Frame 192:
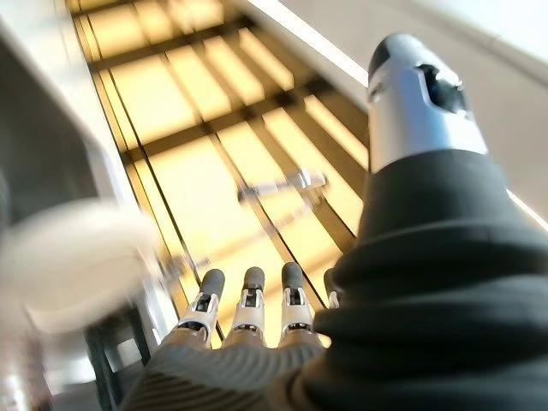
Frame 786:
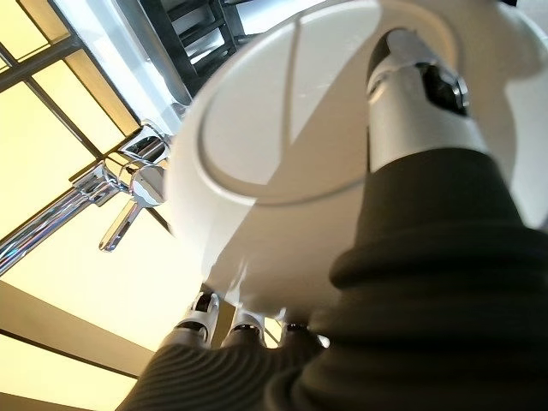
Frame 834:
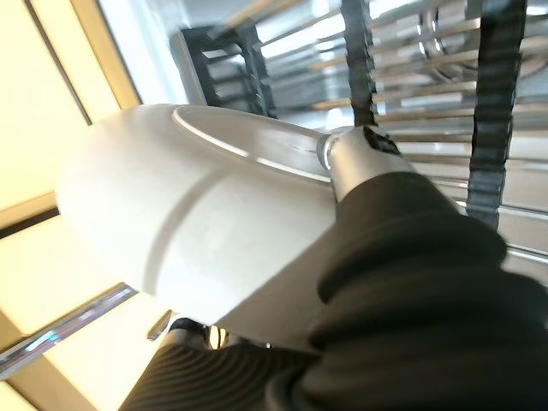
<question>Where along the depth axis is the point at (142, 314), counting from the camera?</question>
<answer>0.349 m</answer>
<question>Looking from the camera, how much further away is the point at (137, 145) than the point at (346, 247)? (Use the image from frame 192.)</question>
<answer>0.134 m</answer>
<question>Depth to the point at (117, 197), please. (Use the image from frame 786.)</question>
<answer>0.314 m</answer>
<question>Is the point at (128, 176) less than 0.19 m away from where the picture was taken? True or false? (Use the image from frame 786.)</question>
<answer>false</answer>
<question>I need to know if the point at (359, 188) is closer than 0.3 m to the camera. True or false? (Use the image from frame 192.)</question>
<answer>false</answer>
